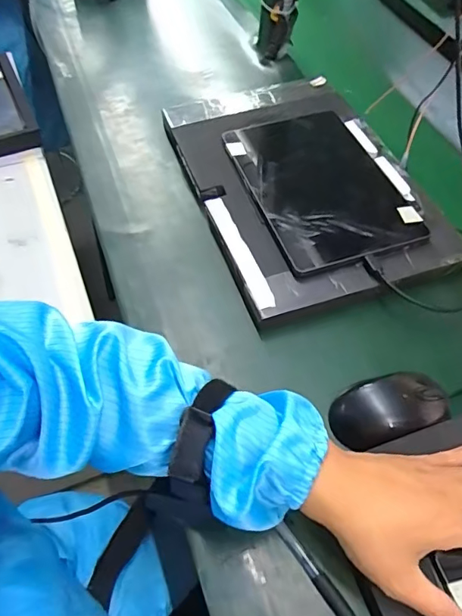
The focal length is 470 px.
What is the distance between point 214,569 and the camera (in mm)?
379

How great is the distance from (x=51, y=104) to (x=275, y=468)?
1.07 m

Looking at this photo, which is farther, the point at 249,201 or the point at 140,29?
the point at 140,29

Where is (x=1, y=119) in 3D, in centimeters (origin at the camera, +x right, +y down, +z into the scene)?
(-39.7, -32.6, 81.8)

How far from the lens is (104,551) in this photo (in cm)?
51.4

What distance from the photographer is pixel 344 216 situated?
0.55 meters

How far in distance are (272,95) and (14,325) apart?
53.5 cm

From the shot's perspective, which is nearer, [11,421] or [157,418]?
[11,421]

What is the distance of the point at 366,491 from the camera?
332 millimetres

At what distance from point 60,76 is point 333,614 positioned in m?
0.79

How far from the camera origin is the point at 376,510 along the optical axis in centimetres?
32.6

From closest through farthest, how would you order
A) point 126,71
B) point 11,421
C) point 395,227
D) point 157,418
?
point 11,421, point 157,418, point 395,227, point 126,71

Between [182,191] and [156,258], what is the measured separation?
0.11m

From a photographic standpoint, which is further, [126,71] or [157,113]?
[126,71]

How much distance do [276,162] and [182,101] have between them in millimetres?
206

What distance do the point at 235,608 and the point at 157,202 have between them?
1.453 feet

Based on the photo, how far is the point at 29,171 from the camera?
0.79 metres

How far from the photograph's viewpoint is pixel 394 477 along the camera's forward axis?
0.34 metres

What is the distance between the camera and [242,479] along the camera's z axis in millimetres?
336

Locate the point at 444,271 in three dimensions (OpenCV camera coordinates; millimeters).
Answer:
(241, -42, 536)

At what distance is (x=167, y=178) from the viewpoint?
2.043 feet

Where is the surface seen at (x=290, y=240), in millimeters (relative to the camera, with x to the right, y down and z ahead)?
(65, -74, 519)

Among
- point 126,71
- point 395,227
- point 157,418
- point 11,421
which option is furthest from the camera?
point 126,71
